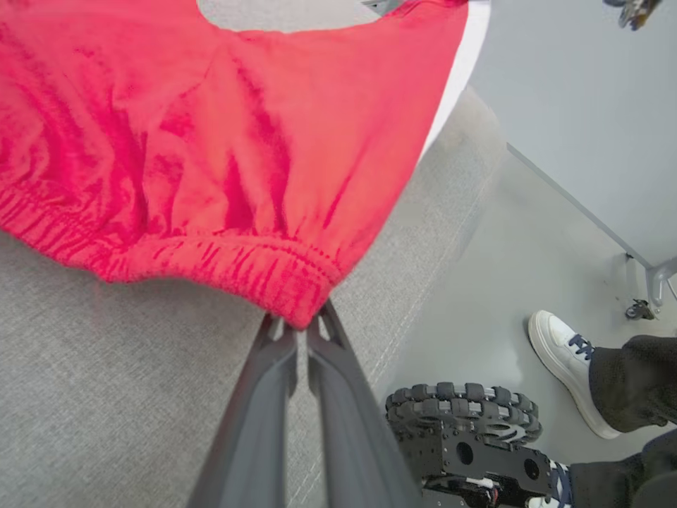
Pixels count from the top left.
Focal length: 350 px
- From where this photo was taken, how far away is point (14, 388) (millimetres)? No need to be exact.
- Maybe 115 mm.
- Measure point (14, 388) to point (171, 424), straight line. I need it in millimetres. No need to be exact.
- It's about 60 mm.
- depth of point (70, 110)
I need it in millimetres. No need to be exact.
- 152 mm.
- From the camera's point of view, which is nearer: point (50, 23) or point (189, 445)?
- That would be point (189, 445).
